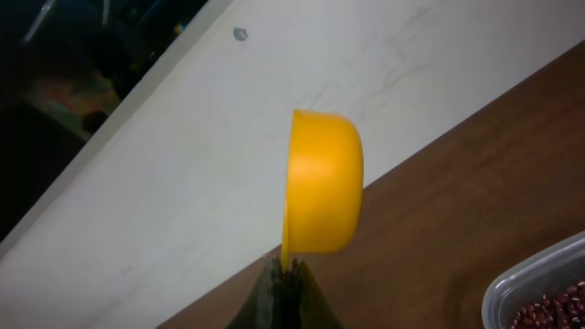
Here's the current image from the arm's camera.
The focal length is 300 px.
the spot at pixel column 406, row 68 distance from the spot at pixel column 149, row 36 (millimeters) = 385
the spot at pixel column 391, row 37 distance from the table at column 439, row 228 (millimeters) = 271
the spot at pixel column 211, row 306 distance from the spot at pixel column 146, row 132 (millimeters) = 395
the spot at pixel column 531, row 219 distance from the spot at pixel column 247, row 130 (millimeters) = 388
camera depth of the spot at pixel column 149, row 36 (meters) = 0.44
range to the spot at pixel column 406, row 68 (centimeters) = 44
